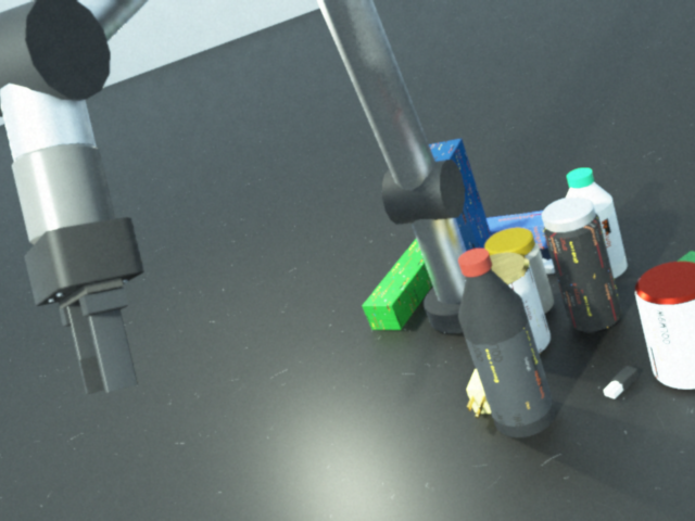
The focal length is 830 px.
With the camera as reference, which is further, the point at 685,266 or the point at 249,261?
the point at 249,261

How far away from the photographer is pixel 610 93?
1.585 m

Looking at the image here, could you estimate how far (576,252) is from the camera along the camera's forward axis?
898 millimetres

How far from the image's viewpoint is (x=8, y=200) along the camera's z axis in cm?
254.9

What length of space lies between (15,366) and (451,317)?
819 millimetres

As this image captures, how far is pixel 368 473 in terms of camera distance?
877mm

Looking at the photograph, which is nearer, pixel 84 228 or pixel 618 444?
pixel 84 228

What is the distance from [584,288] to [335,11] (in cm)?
40.6

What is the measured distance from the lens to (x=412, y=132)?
94.1 centimetres

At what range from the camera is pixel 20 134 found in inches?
21.93

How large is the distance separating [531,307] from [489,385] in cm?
13.9

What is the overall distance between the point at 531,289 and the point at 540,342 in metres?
0.067

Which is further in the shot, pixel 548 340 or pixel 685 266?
pixel 548 340

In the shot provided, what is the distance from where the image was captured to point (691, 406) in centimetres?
79.7

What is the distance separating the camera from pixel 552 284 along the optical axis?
1071mm

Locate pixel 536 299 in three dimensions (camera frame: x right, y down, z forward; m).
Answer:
(0.215, 0.044, 0.934)

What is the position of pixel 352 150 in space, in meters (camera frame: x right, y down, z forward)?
(0.011, -0.243, 1.827)
